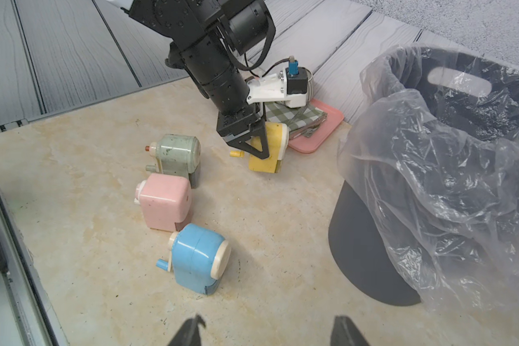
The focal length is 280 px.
Depth-wise, along the approach, the yellow pencil sharpener near [271, 147] lies in front of the fingers by 0.360 metres.
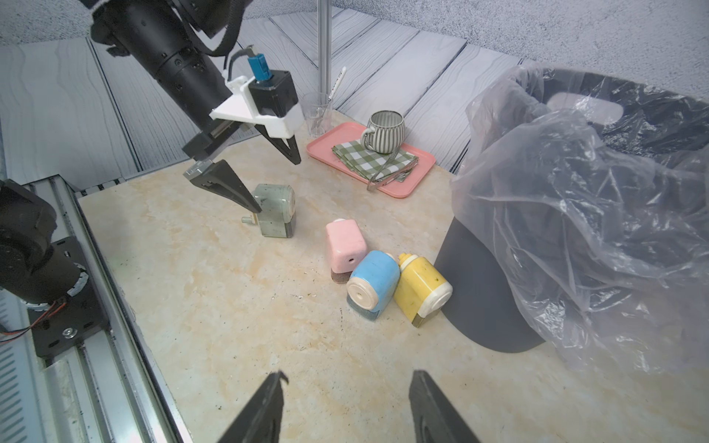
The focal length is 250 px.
Depth-wise, along the approach, the bin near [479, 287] lies in front of the fingers by 0.182 metres.
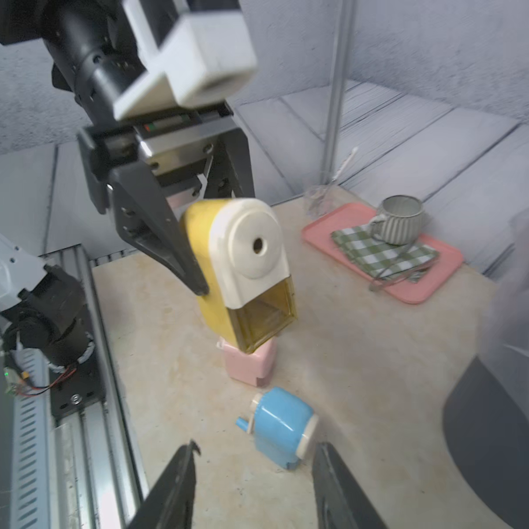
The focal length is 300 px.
Depth-wise, along the approach, the yellow-and-cream plastic pencil sharpener near [239, 256] lies in front of the fingers by 0.078 metres.
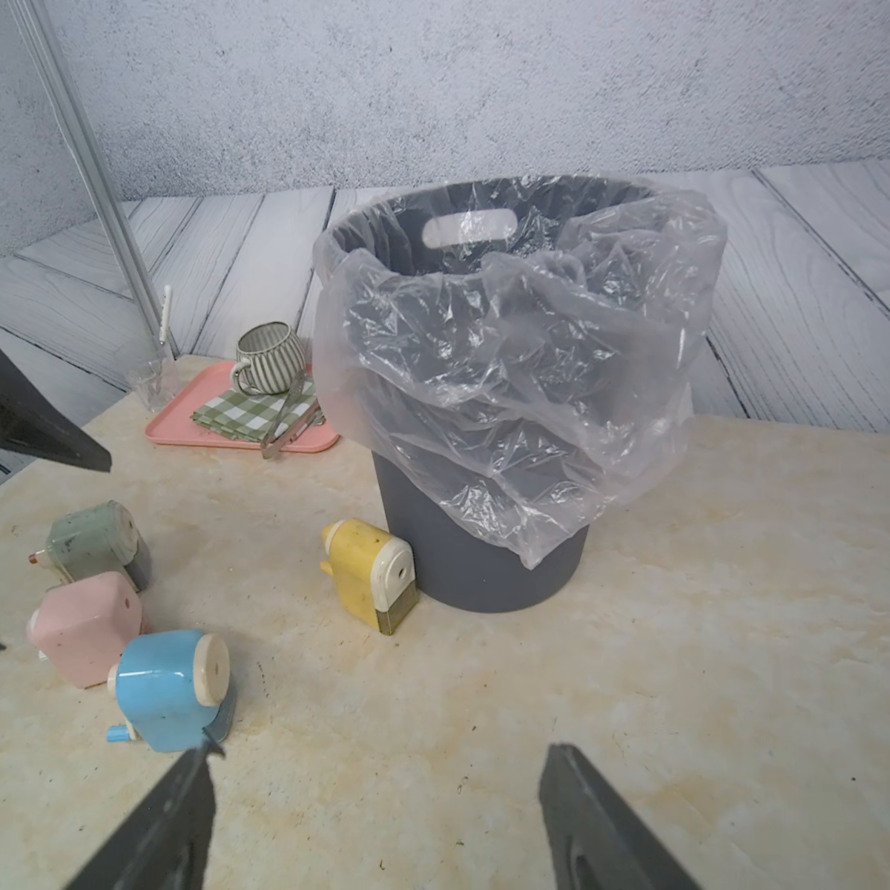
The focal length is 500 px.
Depth-wise, along the approach, the blue sharpener lies in front of the fingers by 0.180 metres.
